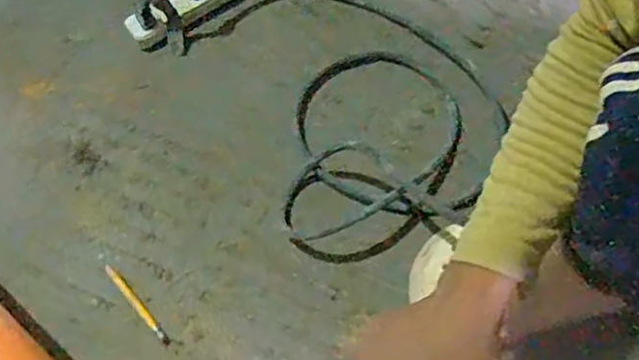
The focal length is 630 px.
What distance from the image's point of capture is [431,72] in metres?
0.74

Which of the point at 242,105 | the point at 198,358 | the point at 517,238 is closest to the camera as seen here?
the point at 517,238

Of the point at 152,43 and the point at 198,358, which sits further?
the point at 152,43

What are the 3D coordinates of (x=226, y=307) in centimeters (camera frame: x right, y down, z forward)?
(-8.7, 11.8, 58.4)

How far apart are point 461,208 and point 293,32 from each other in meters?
0.30

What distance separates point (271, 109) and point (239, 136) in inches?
2.07

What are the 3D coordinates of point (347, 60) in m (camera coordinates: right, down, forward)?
(0.033, -0.143, 0.748)

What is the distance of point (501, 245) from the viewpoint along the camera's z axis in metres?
0.42

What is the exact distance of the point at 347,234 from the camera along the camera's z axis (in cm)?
62.1

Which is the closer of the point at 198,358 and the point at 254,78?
the point at 198,358

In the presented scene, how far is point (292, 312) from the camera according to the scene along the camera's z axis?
22.95 inches

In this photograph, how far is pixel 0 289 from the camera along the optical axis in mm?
547

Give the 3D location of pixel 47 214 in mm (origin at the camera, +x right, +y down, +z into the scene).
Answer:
(-273, 35, 613)

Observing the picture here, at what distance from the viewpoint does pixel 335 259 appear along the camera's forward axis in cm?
61.2

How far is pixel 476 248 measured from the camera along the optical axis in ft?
1.40

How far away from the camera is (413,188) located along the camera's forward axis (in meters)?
0.63

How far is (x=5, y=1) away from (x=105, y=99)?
230mm

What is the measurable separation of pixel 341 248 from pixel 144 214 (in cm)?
20.5

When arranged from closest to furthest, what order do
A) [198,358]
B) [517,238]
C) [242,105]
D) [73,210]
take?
[517,238], [198,358], [73,210], [242,105]

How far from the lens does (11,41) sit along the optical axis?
30.10 inches

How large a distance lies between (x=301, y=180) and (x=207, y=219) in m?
0.10

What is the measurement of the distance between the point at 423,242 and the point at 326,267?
0.10m

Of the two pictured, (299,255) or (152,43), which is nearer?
(299,255)
